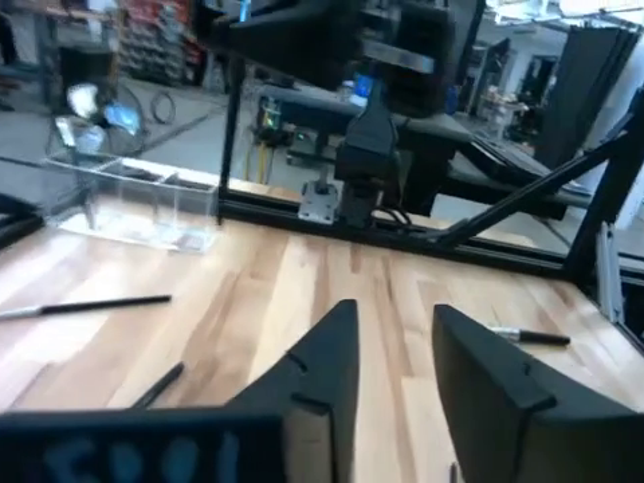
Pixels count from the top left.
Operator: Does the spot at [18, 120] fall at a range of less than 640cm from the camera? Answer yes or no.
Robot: yes
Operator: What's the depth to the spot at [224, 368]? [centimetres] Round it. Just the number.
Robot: 36
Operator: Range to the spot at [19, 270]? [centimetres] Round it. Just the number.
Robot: 43
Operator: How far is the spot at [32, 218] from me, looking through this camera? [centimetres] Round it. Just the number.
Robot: 50
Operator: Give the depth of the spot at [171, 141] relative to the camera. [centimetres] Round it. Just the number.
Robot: 339
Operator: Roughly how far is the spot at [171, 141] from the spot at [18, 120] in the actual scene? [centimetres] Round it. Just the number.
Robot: 125
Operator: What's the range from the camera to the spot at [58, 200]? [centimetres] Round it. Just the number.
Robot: 49
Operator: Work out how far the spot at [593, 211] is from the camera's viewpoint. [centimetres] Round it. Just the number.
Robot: 60
